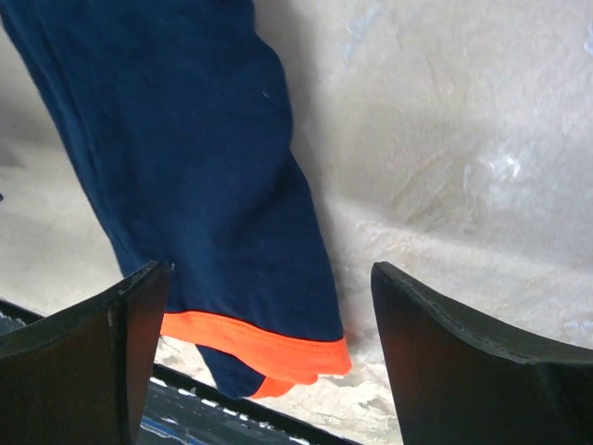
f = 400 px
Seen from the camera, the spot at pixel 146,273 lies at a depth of 127 millimeters.
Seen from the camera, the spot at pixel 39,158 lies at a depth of 202 millimeters.
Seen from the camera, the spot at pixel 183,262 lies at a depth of 181 millimeters.
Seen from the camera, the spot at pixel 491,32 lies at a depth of 125 millimeters.
